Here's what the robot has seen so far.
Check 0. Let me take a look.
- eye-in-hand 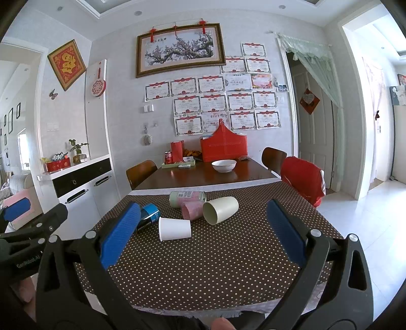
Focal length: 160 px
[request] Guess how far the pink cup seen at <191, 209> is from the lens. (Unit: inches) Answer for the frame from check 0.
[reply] roughly 19.1 inches
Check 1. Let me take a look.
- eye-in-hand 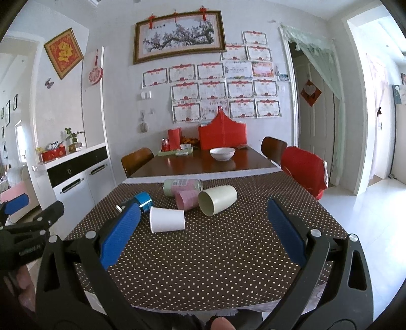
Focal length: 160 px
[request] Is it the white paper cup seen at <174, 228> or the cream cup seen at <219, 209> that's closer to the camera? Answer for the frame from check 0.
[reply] the white paper cup
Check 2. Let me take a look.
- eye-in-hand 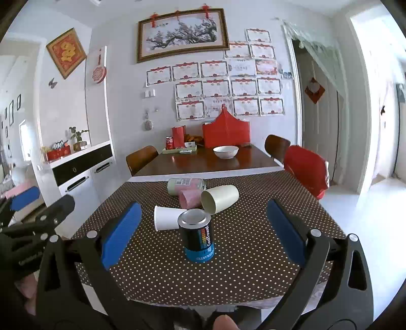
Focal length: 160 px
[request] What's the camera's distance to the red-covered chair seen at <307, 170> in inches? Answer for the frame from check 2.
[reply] roughly 26.3 inches
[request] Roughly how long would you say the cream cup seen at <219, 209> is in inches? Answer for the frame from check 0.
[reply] roughly 4.8 inches
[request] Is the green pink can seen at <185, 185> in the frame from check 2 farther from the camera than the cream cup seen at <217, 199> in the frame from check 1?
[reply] yes
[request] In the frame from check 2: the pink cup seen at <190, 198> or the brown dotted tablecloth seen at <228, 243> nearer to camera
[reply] the brown dotted tablecloth
